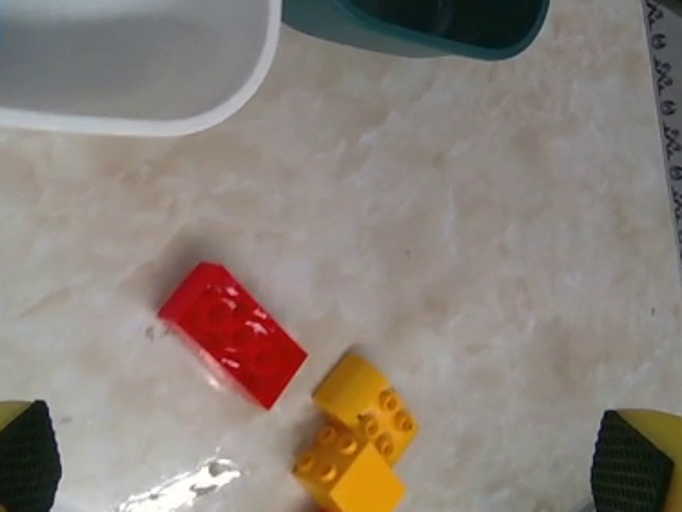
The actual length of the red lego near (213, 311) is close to 0.07 metres.
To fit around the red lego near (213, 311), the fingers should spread 0.03 metres.
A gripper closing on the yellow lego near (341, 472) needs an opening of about 0.05 metres.
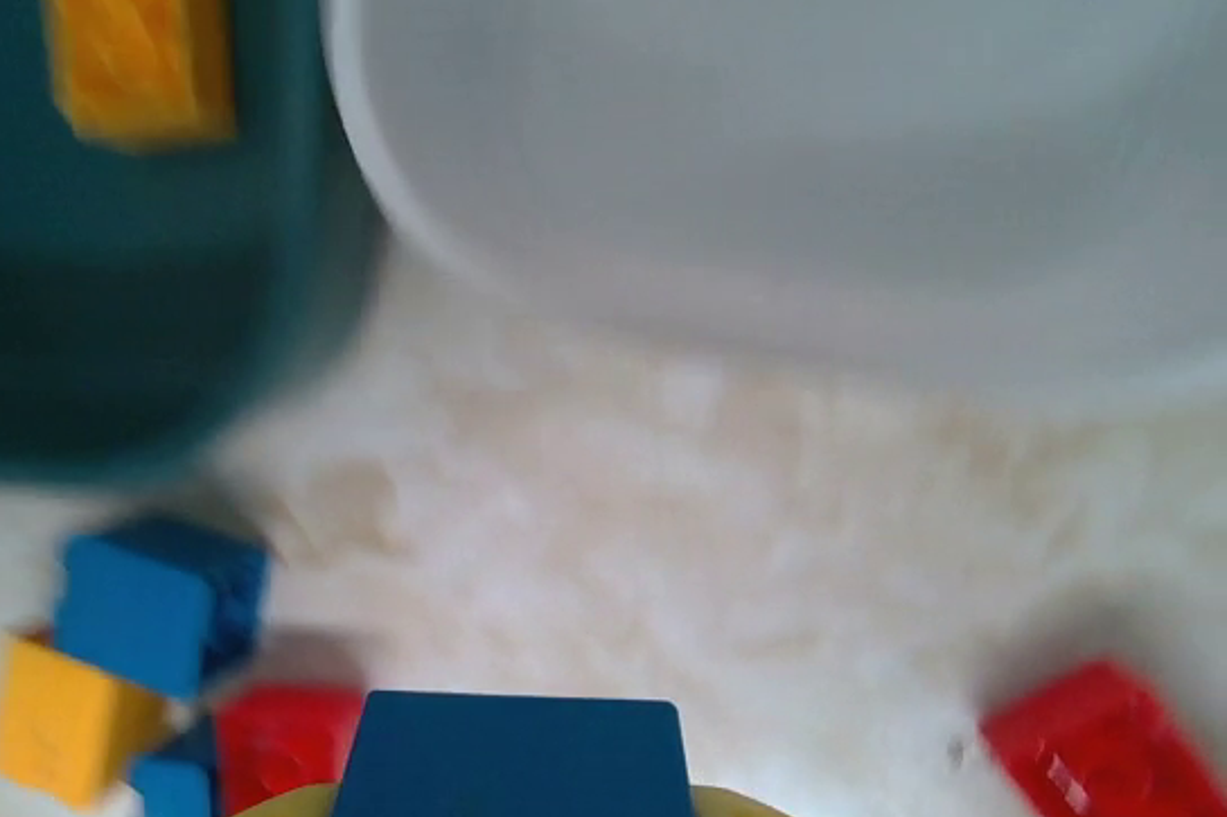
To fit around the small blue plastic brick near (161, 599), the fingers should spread 0.05 metres.
